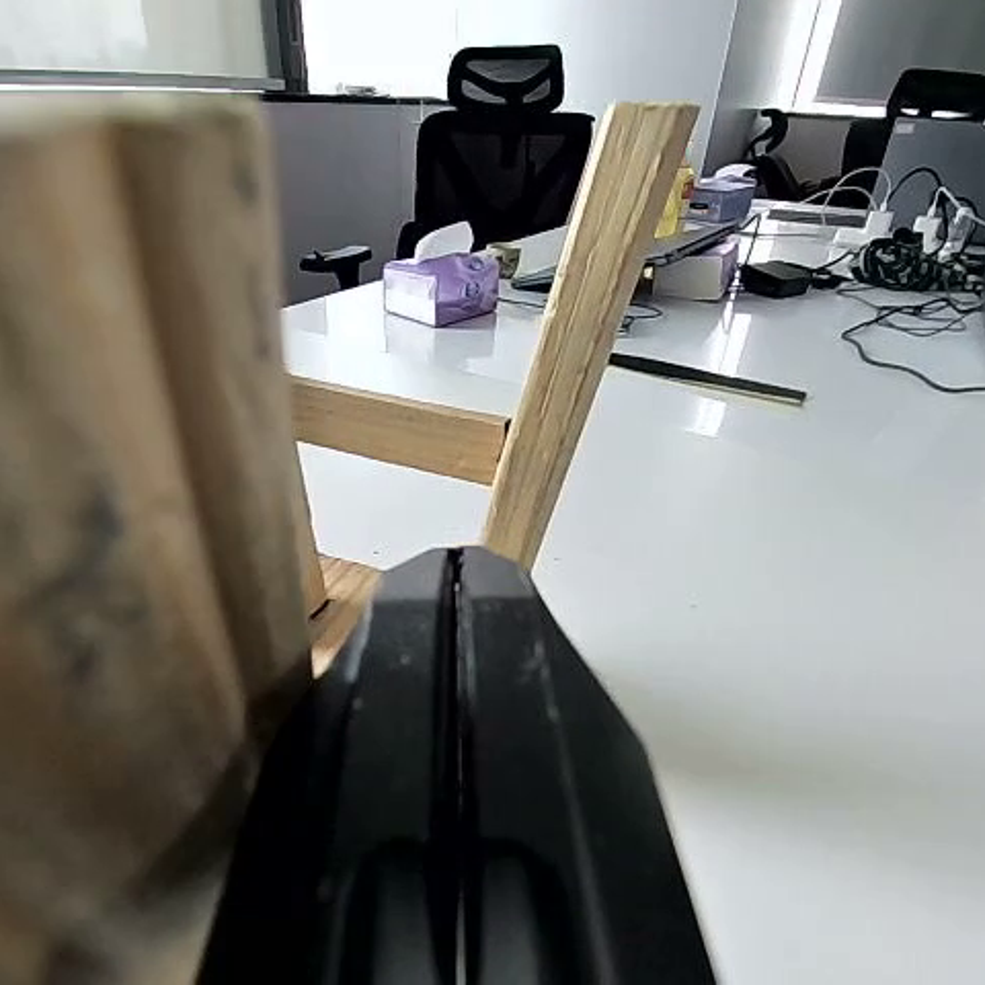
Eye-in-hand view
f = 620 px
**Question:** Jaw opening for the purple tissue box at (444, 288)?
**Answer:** 7.9cm

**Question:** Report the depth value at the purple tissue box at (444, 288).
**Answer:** 72.8cm

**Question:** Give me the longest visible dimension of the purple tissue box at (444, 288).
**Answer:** 14.2cm

